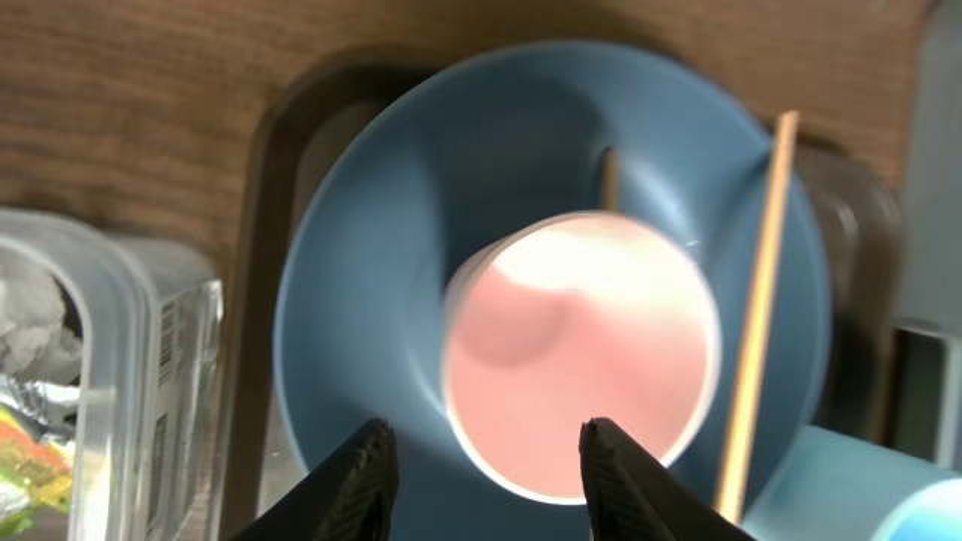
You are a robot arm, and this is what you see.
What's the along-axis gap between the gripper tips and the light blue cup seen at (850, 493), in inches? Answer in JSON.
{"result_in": 2.0}

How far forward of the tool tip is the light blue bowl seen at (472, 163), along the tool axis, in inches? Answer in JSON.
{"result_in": 4.8}

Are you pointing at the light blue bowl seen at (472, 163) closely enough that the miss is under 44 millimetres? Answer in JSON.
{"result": true}

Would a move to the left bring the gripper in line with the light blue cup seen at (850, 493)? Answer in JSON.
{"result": false}

